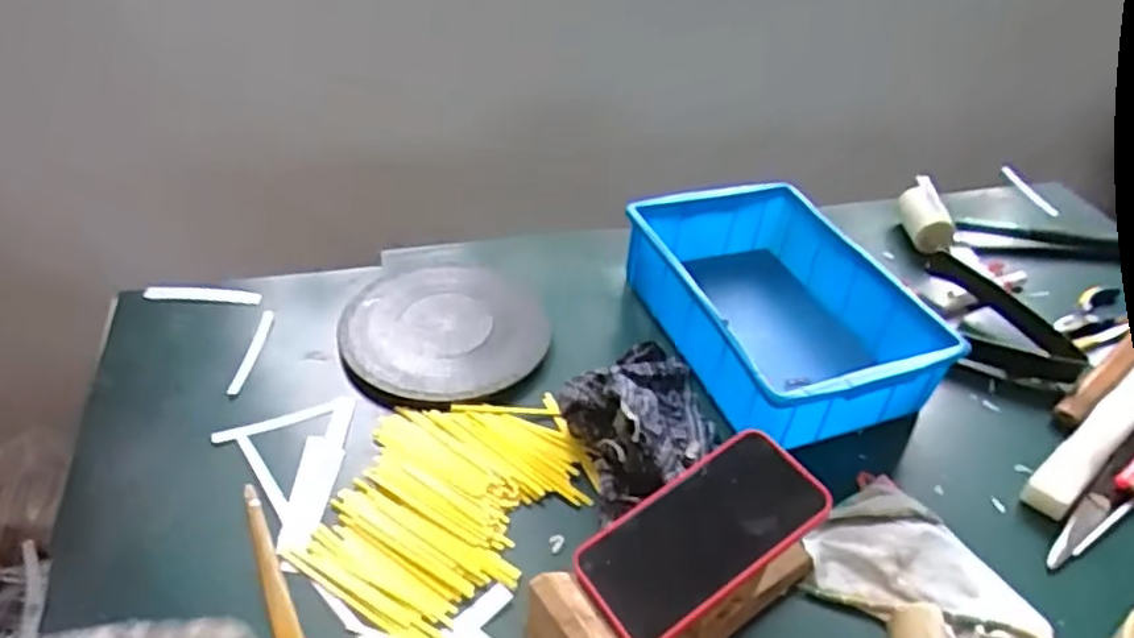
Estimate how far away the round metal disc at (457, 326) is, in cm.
73.6
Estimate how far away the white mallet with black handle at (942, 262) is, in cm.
86.8
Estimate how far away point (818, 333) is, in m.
0.715
